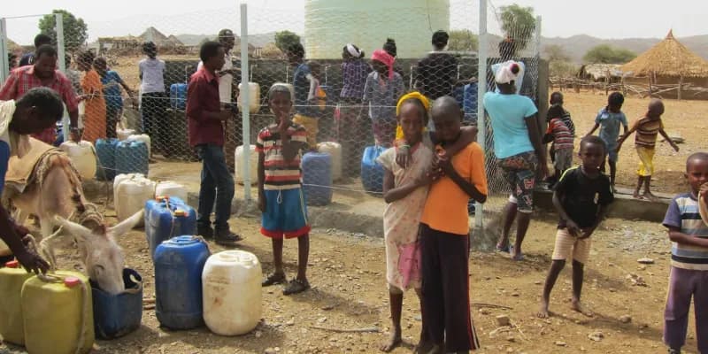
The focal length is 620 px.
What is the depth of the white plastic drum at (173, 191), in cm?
609.0
